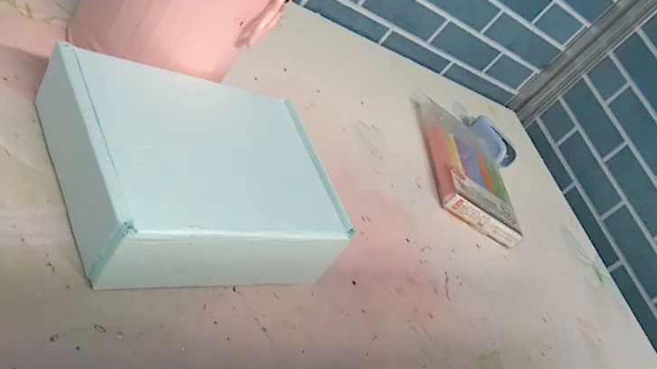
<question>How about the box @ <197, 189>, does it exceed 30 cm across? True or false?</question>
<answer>false</answer>
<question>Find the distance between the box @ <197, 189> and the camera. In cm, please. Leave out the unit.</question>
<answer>29.8</answer>
